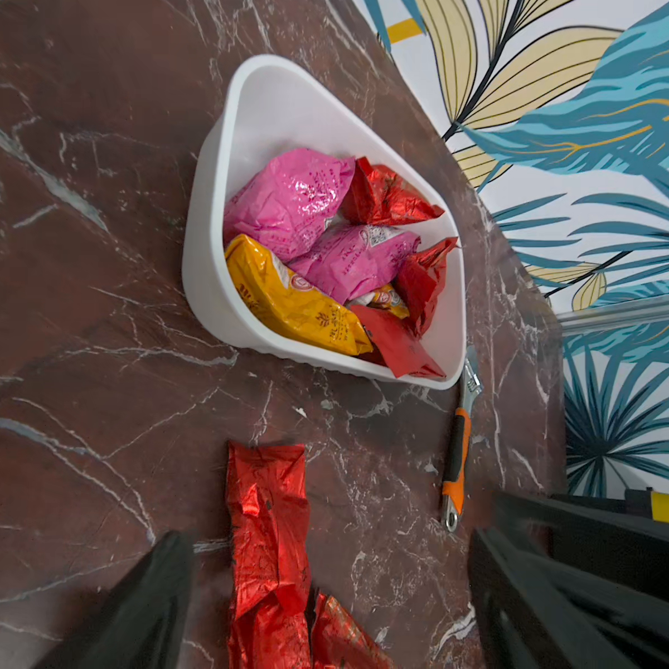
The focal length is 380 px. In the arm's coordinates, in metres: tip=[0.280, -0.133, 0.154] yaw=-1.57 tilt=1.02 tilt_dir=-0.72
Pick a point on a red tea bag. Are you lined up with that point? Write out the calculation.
Red tea bag: at (406, 358)
Spot straight below the gripper: (125, 486)
Offset right in the picture ≈ 0.125 m
Offset up in the picture ≈ 0.066 m
Picture right, in the arm's axes = (cos(yaw), sin(yaw)) = (cos(-1.57), sin(-1.57)) = (0.001, -1.000)
Picture up, in the arm's axes = (-sin(yaw), cos(yaw)) = (1.000, 0.001)
Move = offset right * picture right + offset up * picture up = 0.125 * (0.001, -1.000) + 0.066 * (1.000, 0.001) = (0.066, -0.125) m
Target = tip + move = (0.280, -0.133) + (0.066, -0.125) = (0.346, -0.258) m
Distance to move = sqrt(0.066^2 + (-0.125)^2) = 0.141 m
Lined up (within 0.02 m)? 0.141 >= 0.02, so no
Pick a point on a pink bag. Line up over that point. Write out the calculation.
Pink bag: at (284, 207)
Spot straight below the gripper: (125, 486)
Offset right in the picture ≈ 0.048 m
Offset up in the picture ≈ 0.143 m
Picture right, in the arm's axes = (cos(yaw), sin(yaw)) = (cos(-1.57), sin(-1.57)) = (0.001, -1.000)
Picture up, in the arm's axes = (-sin(yaw), cos(yaw)) = (1.000, 0.001)
Move = offset right * picture right + offset up * picture up = 0.048 * (0.001, -1.000) + 0.143 * (1.000, 0.001) = (0.143, -0.048) m
Target = tip + move = (0.280, -0.133) + (0.143, -0.048) = (0.423, -0.181) m
Distance to move = sqrt(0.143^2 + (-0.048)^2) = 0.151 m
Lined up before moving (within 0.02 m)? 0.151 >= 0.02, so no
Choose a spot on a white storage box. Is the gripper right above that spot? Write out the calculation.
White storage box: at (280, 112)
Spot straight below the gripper: (125, 486)
Offset right in the picture ≈ 0.052 m
Offset up in the picture ≈ 0.213 m
Picture right, in the arm's axes = (cos(yaw), sin(yaw)) = (cos(-1.57), sin(-1.57)) = (0.001, -1.000)
Picture up, in the arm's axes = (-sin(yaw), cos(yaw)) = (1.000, 0.001)
Move = offset right * picture right + offset up * picture up = 0.052 * (0.001, -1.000) + 0.213 * (1.000, 0.001) = (0.213, -0.052) m
Target = tip + move = (0.280, -0.133) + (0.213, -0.052) = (0.493, -0.185) m
Distance to move = sqrt(0.213^2 + (-0.052)^2) = 0.219 m
Lined up (within 0.02 m)? 0.219 >= 0.02, so no
